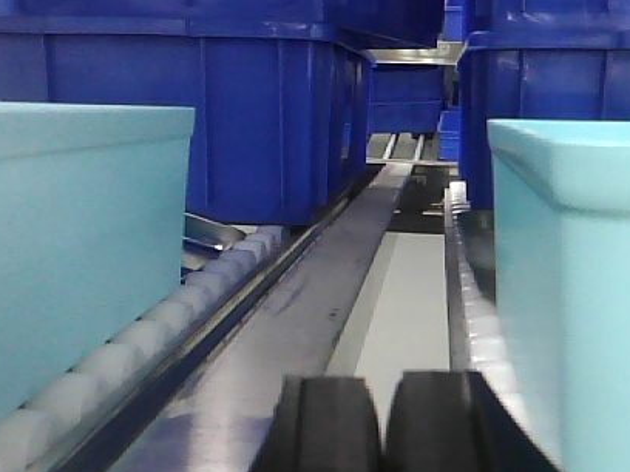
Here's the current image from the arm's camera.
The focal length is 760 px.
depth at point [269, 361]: 0.335 metres
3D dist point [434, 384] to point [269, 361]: 0.232 metres
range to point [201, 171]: 0.629 metres
